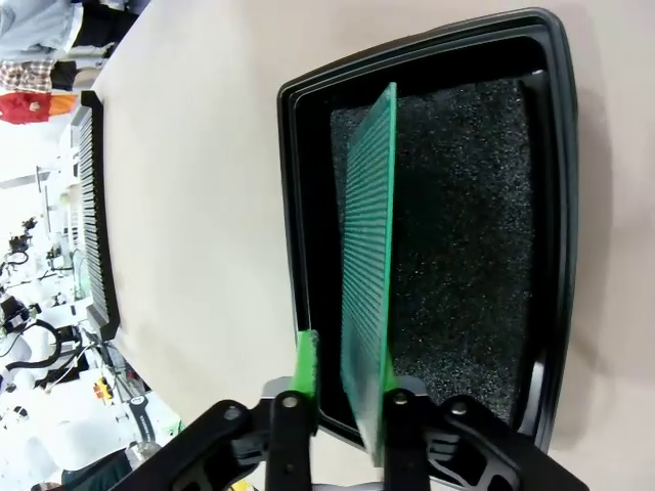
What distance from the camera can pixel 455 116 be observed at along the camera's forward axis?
0.450ft

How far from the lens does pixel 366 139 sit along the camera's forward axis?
5.16 inches

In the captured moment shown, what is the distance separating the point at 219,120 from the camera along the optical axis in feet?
0.913

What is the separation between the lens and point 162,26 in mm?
348

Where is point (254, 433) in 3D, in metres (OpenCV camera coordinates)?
(-0.021, 0.050, 0.093)

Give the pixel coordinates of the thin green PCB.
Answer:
(368, 266)

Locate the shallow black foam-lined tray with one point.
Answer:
[558, 123]

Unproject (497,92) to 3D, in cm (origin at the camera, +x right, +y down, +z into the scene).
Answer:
(6.5, -6.2, 12.3)

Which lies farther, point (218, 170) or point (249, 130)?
point (218, 170)

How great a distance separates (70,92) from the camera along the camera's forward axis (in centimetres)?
320.4

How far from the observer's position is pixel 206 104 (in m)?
0.289

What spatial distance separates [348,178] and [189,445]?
132mm

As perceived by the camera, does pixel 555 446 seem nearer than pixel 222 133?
Yes

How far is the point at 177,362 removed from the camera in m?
0.434

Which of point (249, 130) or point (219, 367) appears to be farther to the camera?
point (219, 367)

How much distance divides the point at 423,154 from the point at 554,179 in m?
0.058

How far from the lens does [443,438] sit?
0.088 m

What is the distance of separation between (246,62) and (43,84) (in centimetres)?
402.6

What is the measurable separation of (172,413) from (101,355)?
4.511 feet
